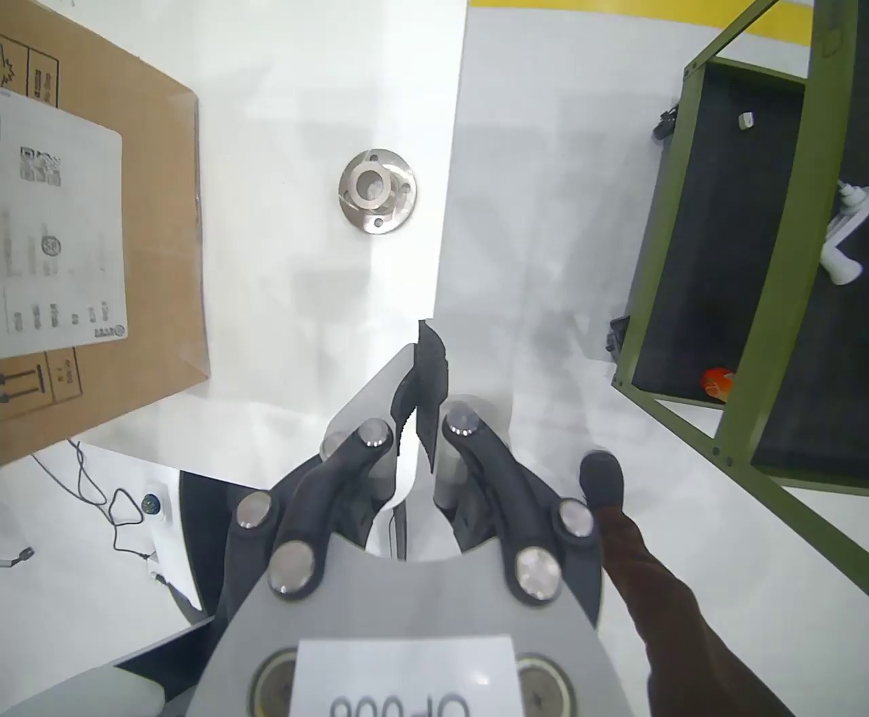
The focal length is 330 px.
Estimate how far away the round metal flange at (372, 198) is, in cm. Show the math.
Actual span ≈ 5.5 cm
Endpoints: (355, 225), (400, 157)
Span in the image = √((400 - 355)² + (225 - 157)²) = 82 px
Depth = focal length · actual span / span in the image = 330 · 5.5 / 82 = 22.1 cm
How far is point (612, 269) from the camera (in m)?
0.76
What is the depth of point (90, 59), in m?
0.16
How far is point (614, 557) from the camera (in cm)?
68.4
